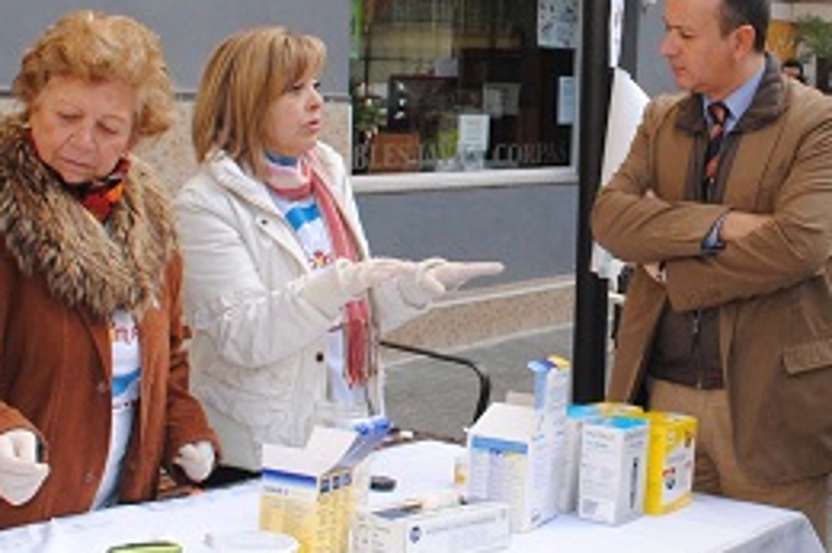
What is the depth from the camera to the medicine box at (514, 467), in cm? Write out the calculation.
Opposite edges: (513, 402), (513, 532)
Actual size across the line of sight ≈ 25.2 cm
Size in pixels = 532 − 402 = 130 px
Focal length ≈ 1590 px
Distance from the camera = focal length × actual size ÷ size in pixels = 1590 × 25.2 ÷ 130 = 308.2 cm
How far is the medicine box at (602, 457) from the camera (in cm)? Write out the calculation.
Opposite edges: (609, 403), (607, 525)
Actual size across the line of sight ≈ 24.9 cm
Size in pixels = √((609 − 607)² + (525 − 403)²) = 122 px
Distance from the camera = focal length × actual size ÷ size in pixels = 1590 × 24.9 ÷ 122 = 324.5 cm
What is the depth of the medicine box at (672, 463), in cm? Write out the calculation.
Opposite edges: (671, 412), (667, 514)
Actual size across the line of sight ≈ 21.3 cm
Size in pixels = √((671 − 667)² + (514 − 412)²) = 102 px
Distance from the camera = focal length × actual size ÷ size in pixels = 1590 × 21.3 ÷ 102 = 332.0 cm
